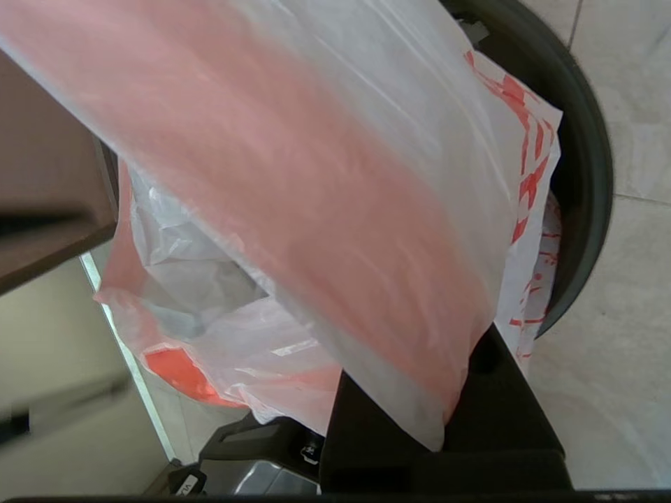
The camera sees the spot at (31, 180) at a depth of sixty-three centimetres.
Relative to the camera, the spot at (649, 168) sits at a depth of forty-four centimetres.
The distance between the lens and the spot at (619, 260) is fifty centimetres.
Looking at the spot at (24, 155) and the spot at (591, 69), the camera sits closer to the spot at (591, 69).
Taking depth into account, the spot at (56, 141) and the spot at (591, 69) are sixty-eight centimetres apart.
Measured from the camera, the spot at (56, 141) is sixty-five centimetres away.
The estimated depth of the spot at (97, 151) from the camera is seventy-one centimetres.
